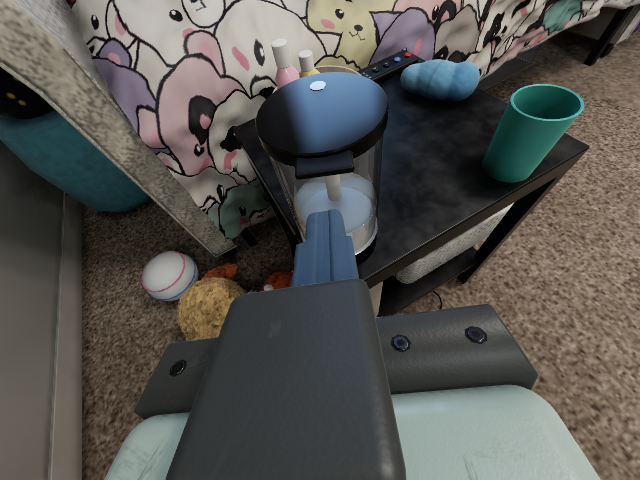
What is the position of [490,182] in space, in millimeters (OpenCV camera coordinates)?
(247, -83, 375)

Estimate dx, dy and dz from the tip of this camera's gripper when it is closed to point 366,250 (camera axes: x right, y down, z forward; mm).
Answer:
(52, 19, 160)

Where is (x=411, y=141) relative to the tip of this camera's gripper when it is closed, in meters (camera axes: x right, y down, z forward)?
(0.151, -0.162, 0.284)

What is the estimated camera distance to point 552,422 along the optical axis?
4.7 centimetres

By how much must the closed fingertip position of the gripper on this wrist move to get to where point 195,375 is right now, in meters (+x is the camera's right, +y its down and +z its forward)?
(-0.038, 0.042, -0.089)

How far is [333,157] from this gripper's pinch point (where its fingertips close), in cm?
5.2

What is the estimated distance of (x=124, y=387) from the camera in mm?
811

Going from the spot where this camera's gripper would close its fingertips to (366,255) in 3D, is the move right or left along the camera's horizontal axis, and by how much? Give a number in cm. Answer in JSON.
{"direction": "right", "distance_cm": 5.4}

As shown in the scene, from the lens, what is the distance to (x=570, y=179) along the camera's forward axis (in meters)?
0.955

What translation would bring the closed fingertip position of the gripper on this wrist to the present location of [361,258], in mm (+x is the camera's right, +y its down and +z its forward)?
(47, 29, 163)

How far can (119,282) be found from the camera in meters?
1.020

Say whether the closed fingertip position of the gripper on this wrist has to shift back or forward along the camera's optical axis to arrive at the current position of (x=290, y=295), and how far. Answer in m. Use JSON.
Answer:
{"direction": "back", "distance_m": 0.103}

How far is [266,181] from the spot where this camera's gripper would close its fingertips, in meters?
0.317

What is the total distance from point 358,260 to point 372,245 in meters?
0.026

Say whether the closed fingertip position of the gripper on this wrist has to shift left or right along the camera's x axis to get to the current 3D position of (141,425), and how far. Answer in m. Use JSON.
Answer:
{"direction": "left", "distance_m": 0.047}

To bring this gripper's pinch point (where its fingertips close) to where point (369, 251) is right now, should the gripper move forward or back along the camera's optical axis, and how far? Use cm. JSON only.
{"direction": "forward", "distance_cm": 17.0}

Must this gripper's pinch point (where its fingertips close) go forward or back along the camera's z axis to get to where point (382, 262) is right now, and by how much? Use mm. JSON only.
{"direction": "forward", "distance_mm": 178}

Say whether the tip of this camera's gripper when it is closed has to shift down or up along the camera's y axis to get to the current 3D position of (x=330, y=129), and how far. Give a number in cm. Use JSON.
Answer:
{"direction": "up", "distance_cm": 7.3}

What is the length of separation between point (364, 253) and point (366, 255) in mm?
11

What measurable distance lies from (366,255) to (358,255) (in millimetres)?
20
